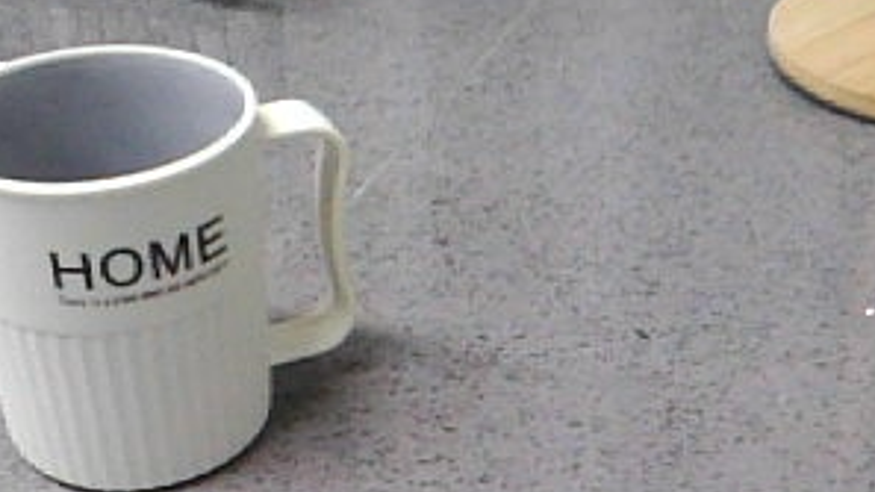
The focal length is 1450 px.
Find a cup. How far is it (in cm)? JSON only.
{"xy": [101, 184], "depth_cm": 33.4}
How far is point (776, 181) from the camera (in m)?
0.530
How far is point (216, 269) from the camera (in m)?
0.364
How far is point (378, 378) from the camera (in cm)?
43.8
